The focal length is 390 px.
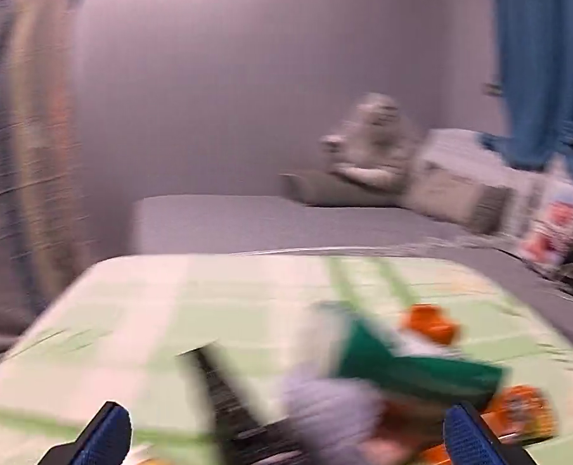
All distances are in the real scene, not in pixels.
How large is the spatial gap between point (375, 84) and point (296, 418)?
7.524ft

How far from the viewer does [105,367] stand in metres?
0.340

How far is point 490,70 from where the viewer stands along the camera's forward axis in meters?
2.046

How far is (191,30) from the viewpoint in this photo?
5.620 feet

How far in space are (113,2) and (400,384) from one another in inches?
78.49

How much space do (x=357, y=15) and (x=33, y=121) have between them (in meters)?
1.805

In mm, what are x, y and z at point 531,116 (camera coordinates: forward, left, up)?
(1675, -1250, 654)

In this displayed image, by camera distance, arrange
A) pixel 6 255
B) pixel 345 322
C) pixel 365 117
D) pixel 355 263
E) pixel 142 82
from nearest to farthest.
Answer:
pixel 345 322
pixel 355 263
pixel 6 255
pixel 142 82
pixel 365 117

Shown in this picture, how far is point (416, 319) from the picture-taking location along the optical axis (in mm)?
404

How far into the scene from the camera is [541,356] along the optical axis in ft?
1.213

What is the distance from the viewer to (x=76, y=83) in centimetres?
155.9

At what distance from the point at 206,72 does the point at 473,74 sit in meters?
1.651

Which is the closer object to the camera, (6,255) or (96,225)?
(6,255)

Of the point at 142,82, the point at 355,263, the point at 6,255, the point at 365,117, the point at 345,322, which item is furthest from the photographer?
the point at 365,117

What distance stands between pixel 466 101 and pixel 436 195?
0.921 meters

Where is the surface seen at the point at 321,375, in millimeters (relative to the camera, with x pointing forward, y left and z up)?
(232, -22, -89)

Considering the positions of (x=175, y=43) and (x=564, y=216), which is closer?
(x=564, y=216)

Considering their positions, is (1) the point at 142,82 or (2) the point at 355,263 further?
(1) the point at 142,82

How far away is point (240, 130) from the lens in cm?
195.6

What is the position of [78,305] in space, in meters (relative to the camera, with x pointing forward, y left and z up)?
(0.475, 0.287, -0.091)

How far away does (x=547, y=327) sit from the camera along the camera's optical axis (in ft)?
1.464

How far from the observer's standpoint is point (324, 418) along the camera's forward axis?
7.71 inches

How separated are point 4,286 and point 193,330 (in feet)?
3.806
